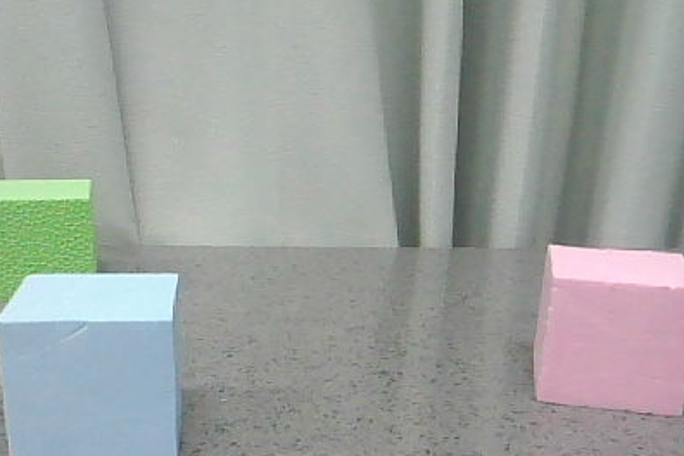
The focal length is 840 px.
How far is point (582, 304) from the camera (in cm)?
36.6
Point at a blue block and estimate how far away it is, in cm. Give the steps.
Location: (87, 341)
Opposite edges: (0, 376), (178, 371)
Size in the image = sqrt((178 - 0)^2 + (376 - 371)^2) = 178 px
Actual size ≈ 6.1 cm
Depth = focal length * actual size / size in the image = 840 * 6.1 / 178 = 28.8 cm
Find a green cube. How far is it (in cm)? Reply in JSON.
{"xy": [37, 220], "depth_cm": 48.5}
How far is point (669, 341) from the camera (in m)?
0.363
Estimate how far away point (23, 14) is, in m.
0.565
